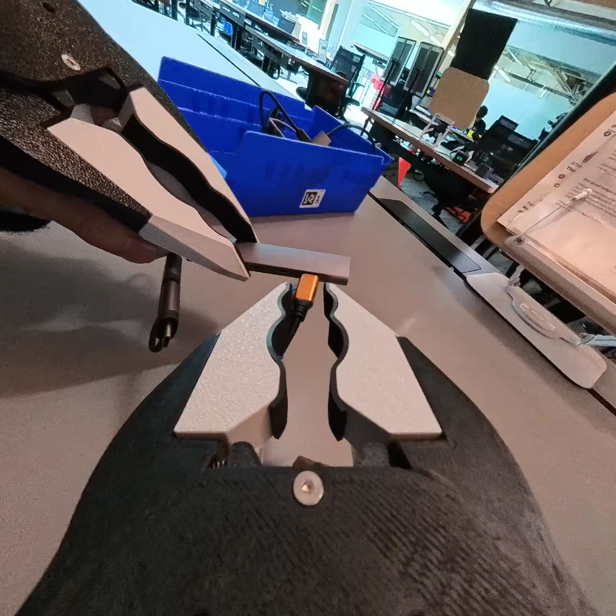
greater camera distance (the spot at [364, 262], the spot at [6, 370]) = spot at [364, 262]
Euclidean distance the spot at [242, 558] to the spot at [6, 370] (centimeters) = 18.9
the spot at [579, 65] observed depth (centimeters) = 445.8
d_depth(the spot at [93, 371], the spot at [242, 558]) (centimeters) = 11.9
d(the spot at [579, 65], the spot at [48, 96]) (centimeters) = 766.6
